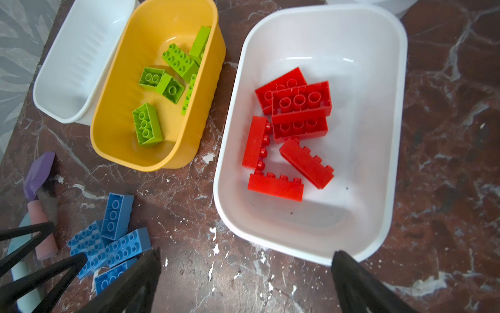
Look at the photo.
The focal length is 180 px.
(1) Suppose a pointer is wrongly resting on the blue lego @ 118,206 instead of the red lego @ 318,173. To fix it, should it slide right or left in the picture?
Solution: right
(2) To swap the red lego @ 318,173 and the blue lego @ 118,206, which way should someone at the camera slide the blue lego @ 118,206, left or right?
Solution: right
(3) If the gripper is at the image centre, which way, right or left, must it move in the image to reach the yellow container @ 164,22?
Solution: left
